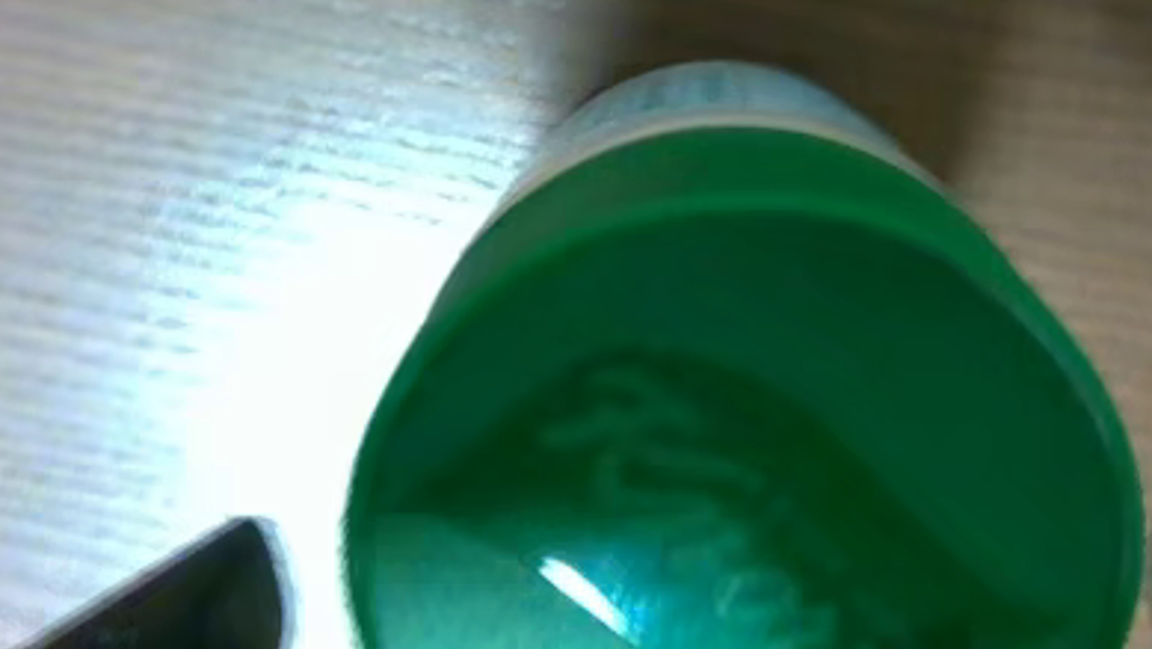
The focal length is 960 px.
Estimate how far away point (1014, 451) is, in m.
0.075
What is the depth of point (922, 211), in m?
0.077
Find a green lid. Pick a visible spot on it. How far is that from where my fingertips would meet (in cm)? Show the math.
Where the fingertips would meet: pixel (696, 589), depth ≈ 9.5 cm
Green lid: pixel (744, 511), depth ≈ 7.5 cm
Forward = object depth - fingertip depth = 7.5 - 9.5 = -2.0 cm
Right of the fingertips ≈ 0.4 cm
Down from the fingertips ≈ -1.3 cm
Straight-line distance = √(forward² + right² + down²) = √((-2.0)² + 0.4² + (-1.3)²) = 2.4 cm
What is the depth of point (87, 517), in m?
0.169
